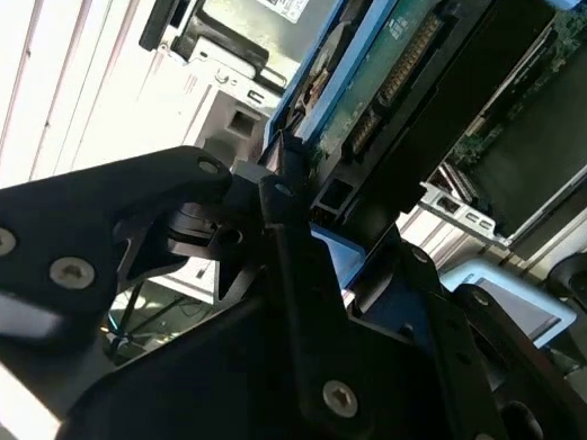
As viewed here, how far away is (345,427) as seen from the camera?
0.205ft

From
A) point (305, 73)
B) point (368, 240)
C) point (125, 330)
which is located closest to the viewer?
point (368, 240)

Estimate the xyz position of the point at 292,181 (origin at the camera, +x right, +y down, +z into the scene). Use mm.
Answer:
(0, -11, 128)

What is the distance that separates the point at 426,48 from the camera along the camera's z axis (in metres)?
0.105

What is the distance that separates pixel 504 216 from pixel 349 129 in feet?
1.136

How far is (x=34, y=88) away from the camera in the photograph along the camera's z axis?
48.1cm

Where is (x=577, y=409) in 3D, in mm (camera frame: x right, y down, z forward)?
(59, 39, 92)

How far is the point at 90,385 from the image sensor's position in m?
0.064

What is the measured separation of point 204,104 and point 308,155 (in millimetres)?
376

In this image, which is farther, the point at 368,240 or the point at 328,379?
the point at 368,240

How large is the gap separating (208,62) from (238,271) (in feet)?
0.732

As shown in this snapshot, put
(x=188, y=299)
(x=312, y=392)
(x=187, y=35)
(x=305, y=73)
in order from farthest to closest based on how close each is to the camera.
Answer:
(x=188, y=299) → (x=187, y=35) → (x=305, y=73) → (x=312, y=392)

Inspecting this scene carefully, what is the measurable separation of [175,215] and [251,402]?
52 millimetres

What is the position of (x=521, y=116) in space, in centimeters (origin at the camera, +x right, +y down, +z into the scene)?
(24.6, -11.2, 47.5)

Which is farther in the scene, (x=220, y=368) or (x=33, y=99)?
(x=33, y=99)

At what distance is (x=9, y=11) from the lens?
0.436 m

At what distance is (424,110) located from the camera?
0.360 ft

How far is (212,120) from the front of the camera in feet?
1.617

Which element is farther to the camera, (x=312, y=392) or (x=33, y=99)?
(x=33, y=99)

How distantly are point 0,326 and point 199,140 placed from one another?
460 millimetres

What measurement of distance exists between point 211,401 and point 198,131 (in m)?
0.473

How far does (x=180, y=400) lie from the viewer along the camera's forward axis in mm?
62

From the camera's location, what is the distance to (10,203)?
74 millimetres
